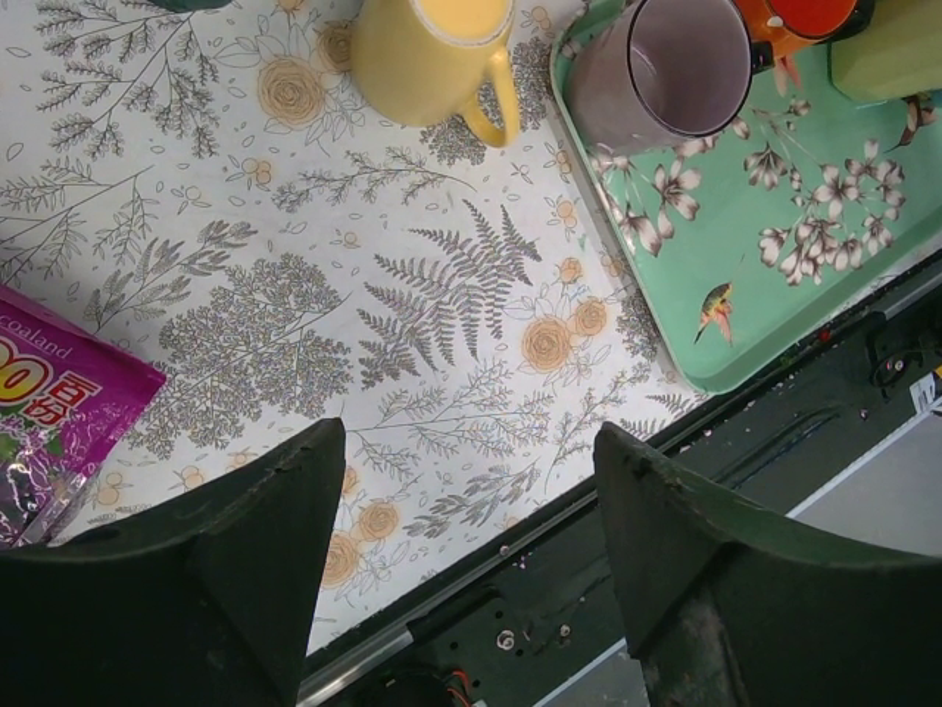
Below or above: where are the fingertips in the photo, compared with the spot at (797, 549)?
In the photo, the fingertips are above the spot at (797, 549).

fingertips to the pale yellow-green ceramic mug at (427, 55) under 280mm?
yes

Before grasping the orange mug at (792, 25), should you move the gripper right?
yes

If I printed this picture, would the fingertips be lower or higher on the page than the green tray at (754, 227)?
The fingertips are lower in the picture.

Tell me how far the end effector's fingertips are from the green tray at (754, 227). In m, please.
The gap is 0.416m.

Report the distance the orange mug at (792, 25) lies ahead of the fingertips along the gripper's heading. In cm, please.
Close to 30.4cm.

